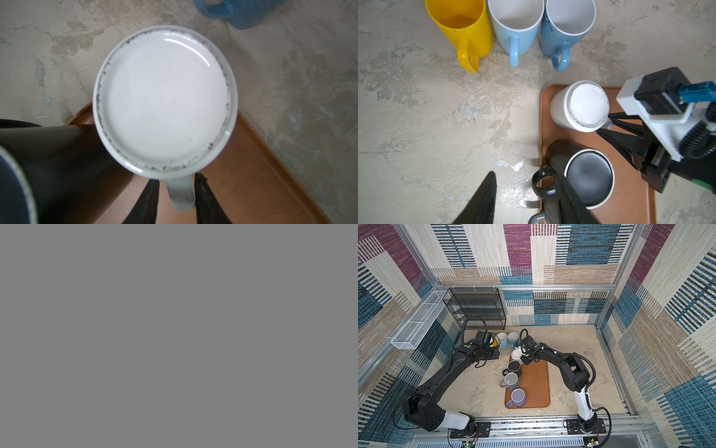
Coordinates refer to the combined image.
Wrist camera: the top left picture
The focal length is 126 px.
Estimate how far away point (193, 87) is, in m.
0.068
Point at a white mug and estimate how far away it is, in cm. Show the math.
Pixel: (164, 97)
Edges: (129, 170), (200, 34)
Apparent span = √((200 - 129)² + (170 - 34)²) = 153 px
True span ≈ 7.7 cm
Distance from the camera = focal length × true span / apparent span = 126 × 7.7 / 153 = 6.3 cm
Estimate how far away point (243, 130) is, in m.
0.139
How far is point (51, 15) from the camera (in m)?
0.168
